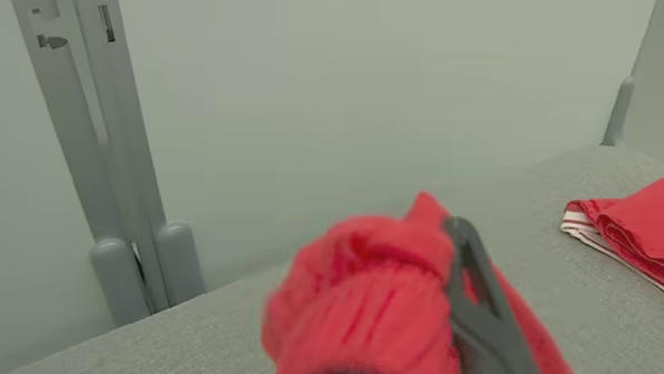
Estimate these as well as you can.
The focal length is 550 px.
1. Compute the depth difference, the point at (335,199) minus the point at (147,362). [inches] Return JSON.
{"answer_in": 17.5}
2. Compute the depth difference, the point at (611,41) minus the point at (44,3). [inches] Return JSON.
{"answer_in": 17.7}
3. Compute the depth difference, the point at (41,193) minus the point at (523,232). [inches] Return JSON.
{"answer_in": 5.5}
4. Checking: how far is the point at (375,113) from my camera right now (inches)? Return JSON.
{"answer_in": 30.4}
5. Work out how far the point at (44,3) is from the point at (611,41). [inches] Return JSON.
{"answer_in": 35.8}
